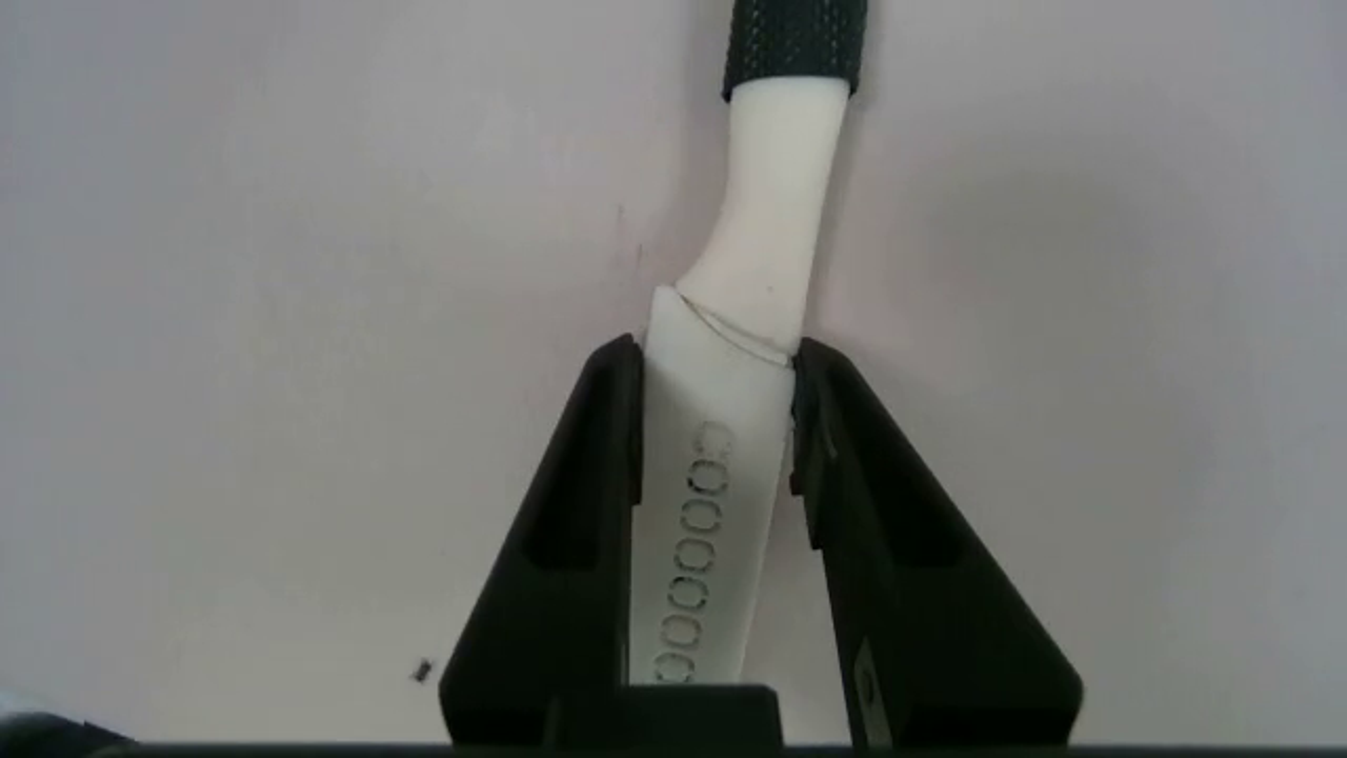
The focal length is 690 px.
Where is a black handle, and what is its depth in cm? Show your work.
Position in the image: (796, 38)
Edge pixels: (729, 50), (861, 50)
Size in pixels = 861 − 729 = 132 px
Actual size ≈ 2.2 cm
Depth = focal length × actual size ÷ size in pixels = 690 × 2.2 ÷ 132 = 11.5 cm
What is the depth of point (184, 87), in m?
0.120
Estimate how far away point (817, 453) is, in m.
0.105
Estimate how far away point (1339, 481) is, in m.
0.129
